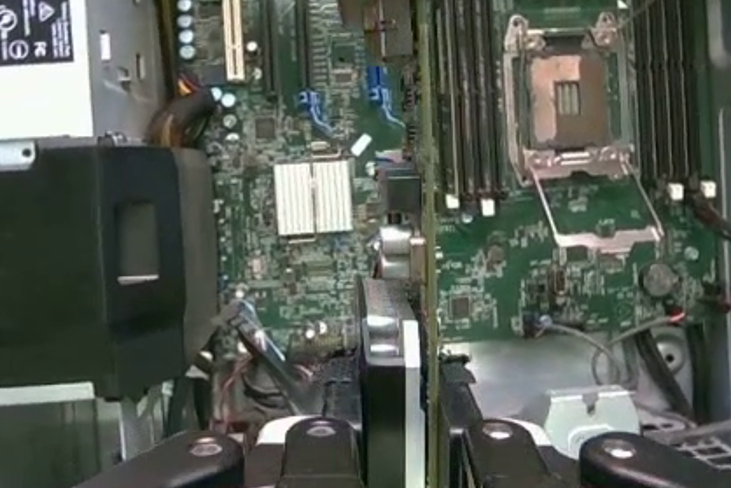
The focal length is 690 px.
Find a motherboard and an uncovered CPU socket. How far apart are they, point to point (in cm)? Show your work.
Motherboard: at (569, 23), depth: about 41.7 cm
Uncovered CPU socket: at (569, 119), depth: about 41.6 cm
Gap in the image plane: about 5.9 cm
Depth gap = 41.7 - 41.6 = 0.1 cm
Distance = sqrt(gap in the image plane^2 + depth gap^2) = sqrt(5.9^2 + 0.1^2) = 5.9 cm
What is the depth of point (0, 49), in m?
0.255
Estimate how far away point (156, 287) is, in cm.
27.8
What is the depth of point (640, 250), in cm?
42.2
